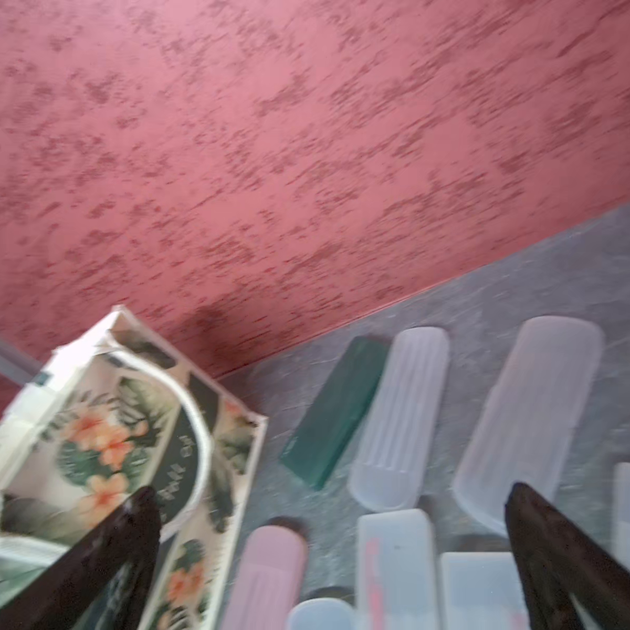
the dark green pencil case at pixel <333, 420> lateral offset	right 0.5 cm
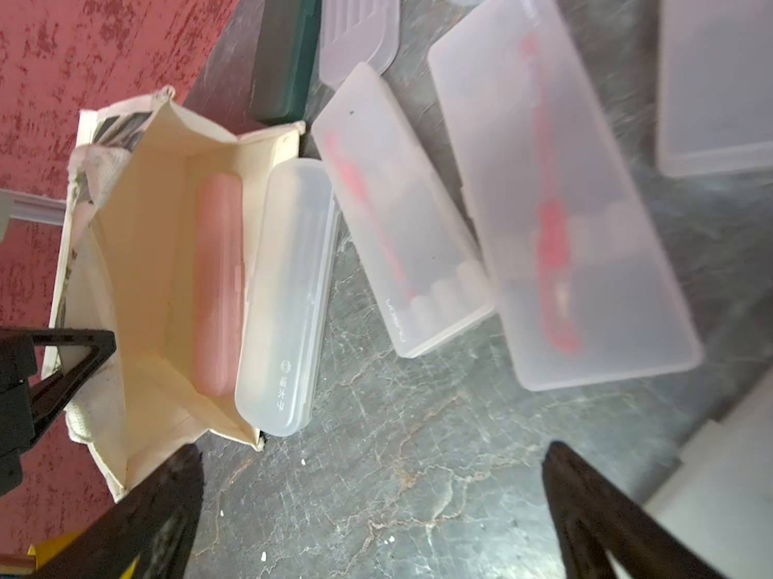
the frosted case at pixel <290, 298> lateral offset	left 6.6 cm
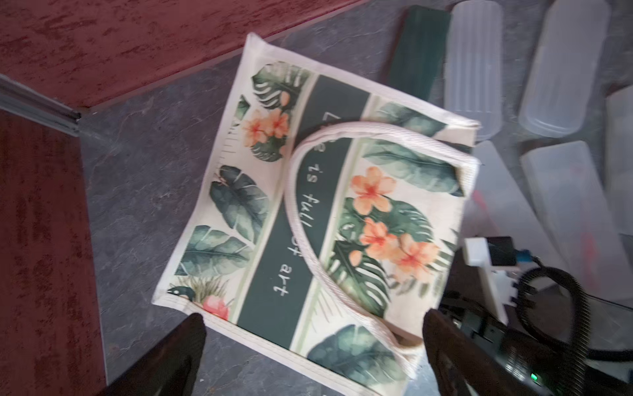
the canvas bag at pixel <309, 205> lateral offset	left 0.5 cm
